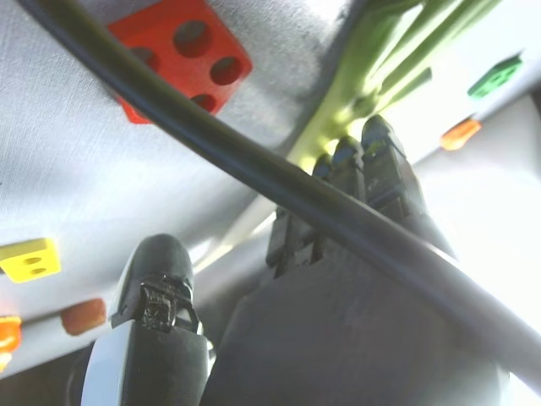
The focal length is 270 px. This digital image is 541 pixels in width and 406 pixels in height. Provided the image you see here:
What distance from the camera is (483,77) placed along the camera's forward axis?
0.818 ft

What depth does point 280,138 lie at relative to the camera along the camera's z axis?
0.590 feet

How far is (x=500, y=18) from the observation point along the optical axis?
0.169 meters

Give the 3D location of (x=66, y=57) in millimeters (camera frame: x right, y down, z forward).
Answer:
(-66, -46, 80)

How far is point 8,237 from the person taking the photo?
14.3 cm

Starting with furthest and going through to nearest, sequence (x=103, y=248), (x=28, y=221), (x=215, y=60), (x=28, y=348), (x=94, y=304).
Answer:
1. (x=28, y=348)
2. (x=94, y=304)
3. (x=103, y=248)
4. (x=28, y=221)
5. (x=215, y=60)

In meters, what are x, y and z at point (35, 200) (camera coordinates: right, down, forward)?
(-0.120, -0.005, 0.128)

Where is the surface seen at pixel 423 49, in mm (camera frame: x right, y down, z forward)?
(61, -72, 121)

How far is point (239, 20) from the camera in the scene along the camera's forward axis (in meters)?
0.094

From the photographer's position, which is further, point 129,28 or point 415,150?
point 415,150

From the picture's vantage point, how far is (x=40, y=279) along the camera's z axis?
0.206 m

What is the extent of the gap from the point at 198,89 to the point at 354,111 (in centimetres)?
8.0

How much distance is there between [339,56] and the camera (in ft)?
0.429

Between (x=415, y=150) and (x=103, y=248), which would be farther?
(x=415, y=150)

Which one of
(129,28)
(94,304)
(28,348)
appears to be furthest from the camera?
(28,348)

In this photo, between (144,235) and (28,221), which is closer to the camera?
(28,221)

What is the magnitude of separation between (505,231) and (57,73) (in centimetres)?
58.7

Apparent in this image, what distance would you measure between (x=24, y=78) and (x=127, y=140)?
0.147ft

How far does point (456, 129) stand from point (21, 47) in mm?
433

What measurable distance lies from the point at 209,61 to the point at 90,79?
0.039 m

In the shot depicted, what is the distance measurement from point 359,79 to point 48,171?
0.469 ft

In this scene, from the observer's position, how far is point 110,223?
181mm

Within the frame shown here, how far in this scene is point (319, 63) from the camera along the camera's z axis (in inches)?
5.19
